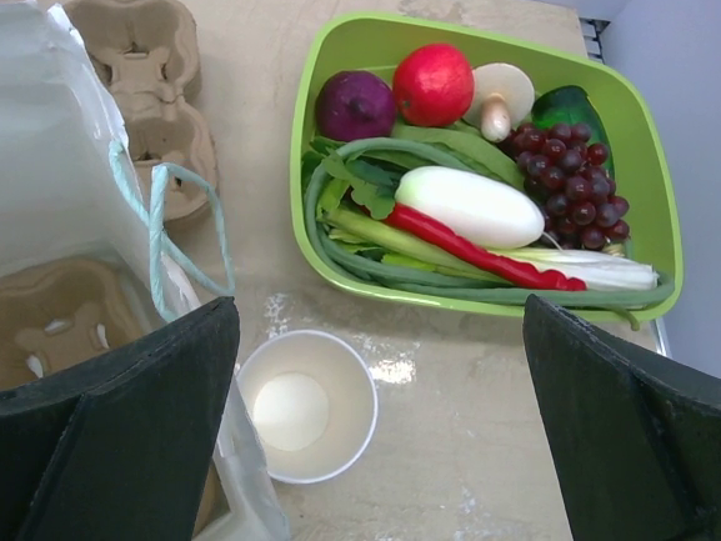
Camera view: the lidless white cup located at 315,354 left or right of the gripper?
Hmm, left.
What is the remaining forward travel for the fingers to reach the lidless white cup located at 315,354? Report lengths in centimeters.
It's 8.5 cm.
